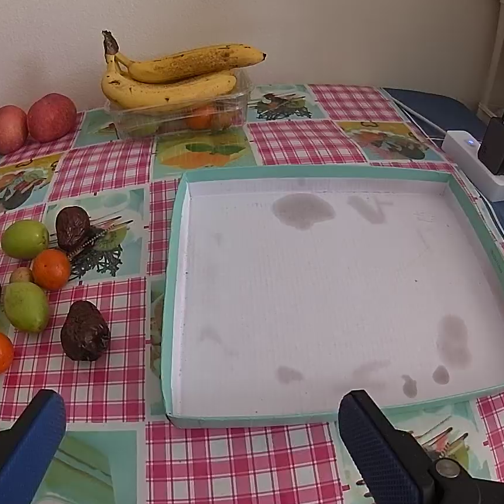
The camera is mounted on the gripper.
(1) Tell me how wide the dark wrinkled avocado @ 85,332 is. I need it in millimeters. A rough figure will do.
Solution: 35 mm
